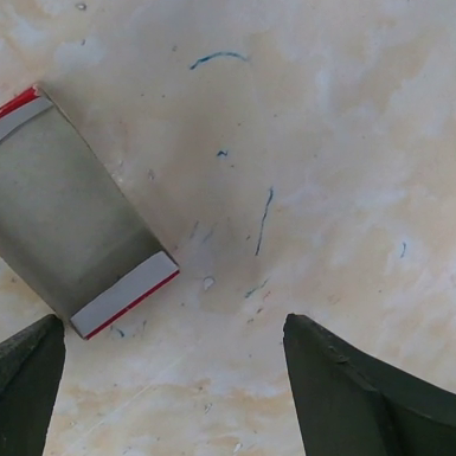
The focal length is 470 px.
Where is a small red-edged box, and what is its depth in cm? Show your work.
Location: (20, 177)
Edges: (1, 255), (108, 175)
Size in the image = sqrt((108 - 1)^2 + (255 - 175)^2) = 134 px
Physical size ≈ 3.9 cm
Distance = focal length * physical size / size in the image = 470 * 3.9 / 134 = 13.7 cm
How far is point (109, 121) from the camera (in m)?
0.131
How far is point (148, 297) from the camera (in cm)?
15.8
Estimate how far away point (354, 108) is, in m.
0.153
